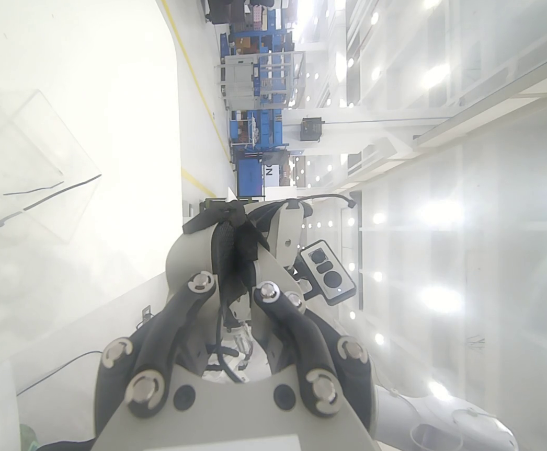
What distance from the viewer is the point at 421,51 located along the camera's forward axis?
15.702ft

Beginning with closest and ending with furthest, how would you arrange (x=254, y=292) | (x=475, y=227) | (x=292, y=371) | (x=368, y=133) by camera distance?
(x=292, y=371)
(x=254, y=292)
(x=475, y=227)
(x=368, y=133)

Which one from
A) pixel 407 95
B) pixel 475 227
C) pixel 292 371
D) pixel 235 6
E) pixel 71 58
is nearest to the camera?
pixel 292 371

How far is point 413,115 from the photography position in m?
5.30

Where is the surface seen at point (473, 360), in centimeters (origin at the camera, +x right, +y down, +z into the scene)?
(310.4, 216.7, 416.3)

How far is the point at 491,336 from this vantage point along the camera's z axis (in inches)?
156.23

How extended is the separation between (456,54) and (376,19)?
6.744 feet

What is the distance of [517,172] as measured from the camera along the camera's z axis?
3941mm

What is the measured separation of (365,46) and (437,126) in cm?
255.0

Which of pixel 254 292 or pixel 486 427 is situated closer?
pixel 254 292

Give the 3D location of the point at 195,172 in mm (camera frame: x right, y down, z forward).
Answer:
(-1056, -702, 2974)

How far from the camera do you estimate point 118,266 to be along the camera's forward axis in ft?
1.06

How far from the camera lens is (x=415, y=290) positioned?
5.11m

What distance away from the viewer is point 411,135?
5.49 m

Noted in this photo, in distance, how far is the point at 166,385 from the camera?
58mm

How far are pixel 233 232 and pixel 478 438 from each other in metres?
0.55

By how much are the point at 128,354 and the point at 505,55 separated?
5.48m

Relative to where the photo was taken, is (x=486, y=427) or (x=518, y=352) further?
(x=518, y=352)

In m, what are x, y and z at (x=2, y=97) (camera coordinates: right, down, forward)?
(-0.227, -0.107, 0.166)

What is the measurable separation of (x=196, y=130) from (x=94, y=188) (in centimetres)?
320.3

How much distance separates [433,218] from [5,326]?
576.2cm

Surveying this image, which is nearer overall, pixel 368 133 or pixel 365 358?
pixel 365 358

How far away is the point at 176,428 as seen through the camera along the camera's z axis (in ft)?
0.17
